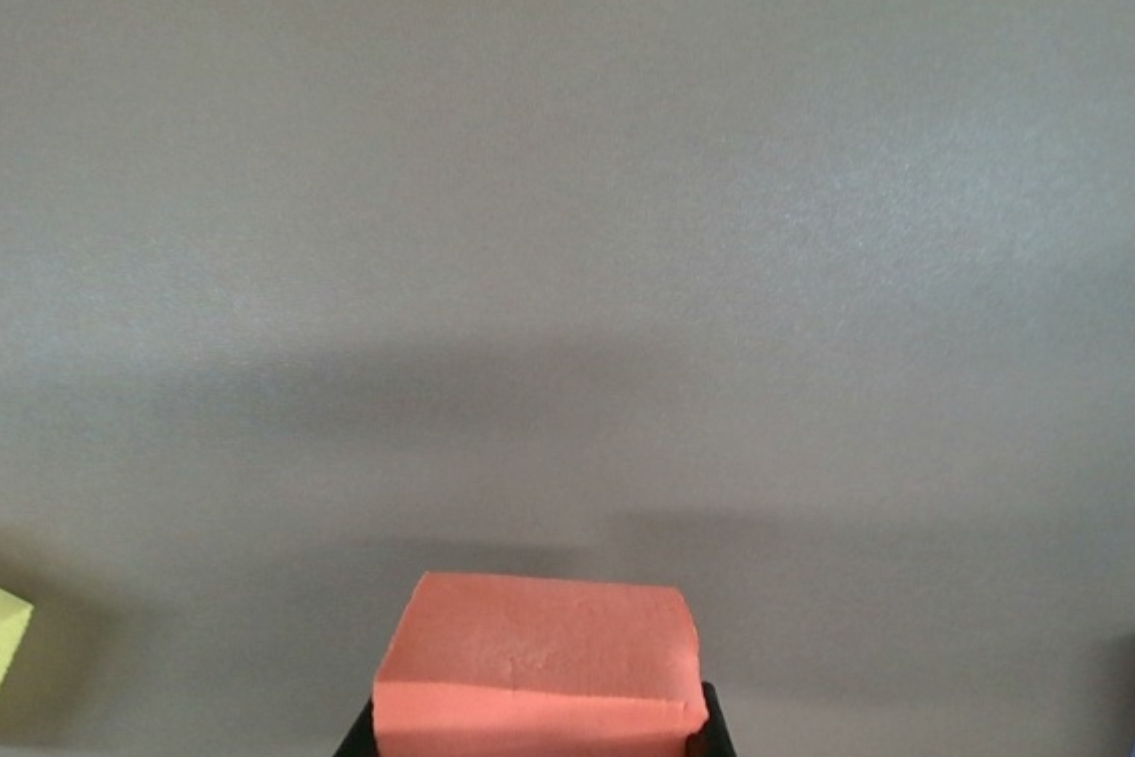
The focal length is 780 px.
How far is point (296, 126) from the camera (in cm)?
23.5
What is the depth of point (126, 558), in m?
0.261
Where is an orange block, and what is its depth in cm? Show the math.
Position in the image: (538, 706)
Edge pixels: (379, 743), (685, 748)
Size in pixels = sqrt((685 - 379)**2 + (748 - 743)**2) = 306 px
Physical size ~ 5.2 cm
Depth = focal length * physical size / size in pixels = 780 * 5.2 / 306 = 13.3 cm
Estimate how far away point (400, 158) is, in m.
0.235
